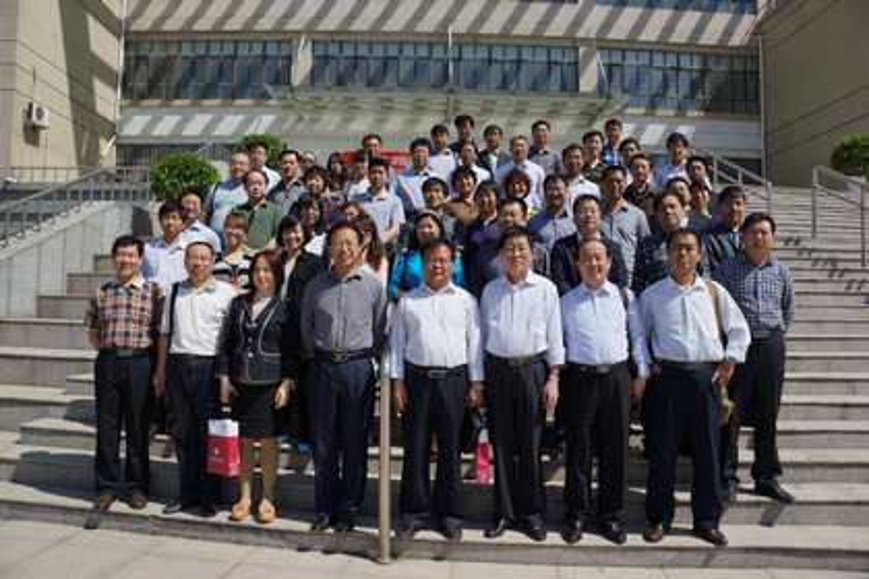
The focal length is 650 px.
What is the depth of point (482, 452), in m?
3.755
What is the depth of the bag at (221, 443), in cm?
387.0
